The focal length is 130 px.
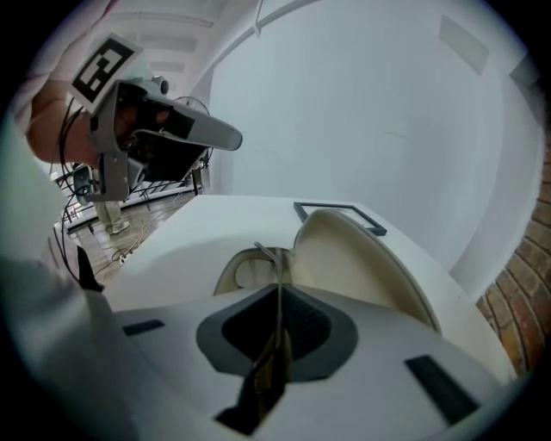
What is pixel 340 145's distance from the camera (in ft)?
1.740

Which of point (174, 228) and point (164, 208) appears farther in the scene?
point (164, 208)

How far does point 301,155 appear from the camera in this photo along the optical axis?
0.692 metres

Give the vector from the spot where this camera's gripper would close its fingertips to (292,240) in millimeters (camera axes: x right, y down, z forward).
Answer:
(29, -14, 124)

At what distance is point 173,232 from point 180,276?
115mm

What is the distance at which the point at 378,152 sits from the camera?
0.429 metres

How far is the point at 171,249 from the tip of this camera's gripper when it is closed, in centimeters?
18.0

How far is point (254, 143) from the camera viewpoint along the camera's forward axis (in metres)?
0.965

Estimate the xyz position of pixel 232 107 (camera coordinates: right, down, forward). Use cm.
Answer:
(-51.7, -119.9, 109.3)

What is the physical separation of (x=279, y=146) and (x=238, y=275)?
84.1cm

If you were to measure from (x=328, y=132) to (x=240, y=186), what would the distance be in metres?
0.980

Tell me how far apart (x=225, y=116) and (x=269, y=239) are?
1.688 m

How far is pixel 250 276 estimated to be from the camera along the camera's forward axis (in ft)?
0.491

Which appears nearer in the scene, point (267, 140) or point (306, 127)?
point (306, 127)

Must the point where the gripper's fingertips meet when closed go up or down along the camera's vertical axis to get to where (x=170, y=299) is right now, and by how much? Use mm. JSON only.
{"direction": "down", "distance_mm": 38}

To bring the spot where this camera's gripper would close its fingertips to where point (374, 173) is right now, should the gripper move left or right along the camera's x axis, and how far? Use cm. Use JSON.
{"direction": "right", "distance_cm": 40.5}

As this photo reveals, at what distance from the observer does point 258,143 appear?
925 millimetres

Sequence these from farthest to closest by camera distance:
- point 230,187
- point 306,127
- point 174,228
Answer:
point 230,187, point 306,127, point 174,228

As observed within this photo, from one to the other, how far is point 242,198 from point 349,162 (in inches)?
19.46

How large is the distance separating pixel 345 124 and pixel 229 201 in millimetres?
599

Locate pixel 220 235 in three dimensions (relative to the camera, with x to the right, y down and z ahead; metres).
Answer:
(-0.107, 0.030, 0.221)

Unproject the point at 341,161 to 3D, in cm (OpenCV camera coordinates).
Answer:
(28.7, -27.1, 55.0)

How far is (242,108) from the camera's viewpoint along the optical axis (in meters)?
0.976

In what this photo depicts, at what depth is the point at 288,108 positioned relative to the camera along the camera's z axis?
2.147 feet

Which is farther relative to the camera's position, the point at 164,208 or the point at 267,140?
the point at 164,208

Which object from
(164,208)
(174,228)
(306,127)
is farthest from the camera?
(164,208)

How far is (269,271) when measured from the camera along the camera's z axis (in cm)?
15.6
